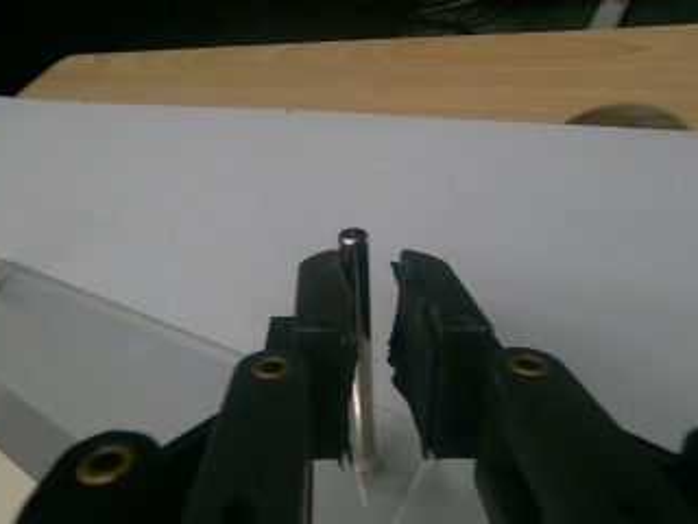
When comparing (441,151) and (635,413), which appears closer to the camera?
(635,413)

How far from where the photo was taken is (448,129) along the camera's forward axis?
0.684 feet

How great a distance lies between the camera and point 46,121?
1.156 feet

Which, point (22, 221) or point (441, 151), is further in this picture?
point (22, 221)

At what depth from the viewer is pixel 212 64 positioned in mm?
371

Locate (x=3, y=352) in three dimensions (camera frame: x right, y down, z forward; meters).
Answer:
(-0.154, 0.040, 0.203)

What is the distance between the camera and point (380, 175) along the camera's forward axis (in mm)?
203

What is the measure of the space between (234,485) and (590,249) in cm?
13.9

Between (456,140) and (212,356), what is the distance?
132mm

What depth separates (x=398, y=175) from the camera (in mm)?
200

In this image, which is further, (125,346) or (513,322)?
(125,346)

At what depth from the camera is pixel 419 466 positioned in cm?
12.7

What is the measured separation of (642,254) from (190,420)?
0.15 metres

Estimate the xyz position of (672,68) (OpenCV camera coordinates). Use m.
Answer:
(0.146, -0.087, 0.219)

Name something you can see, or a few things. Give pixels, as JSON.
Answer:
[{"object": "upright steel pin", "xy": [365, 376]}]

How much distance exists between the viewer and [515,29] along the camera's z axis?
55.70 inches

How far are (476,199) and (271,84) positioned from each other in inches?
7.93

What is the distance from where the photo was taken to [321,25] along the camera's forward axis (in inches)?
53.83
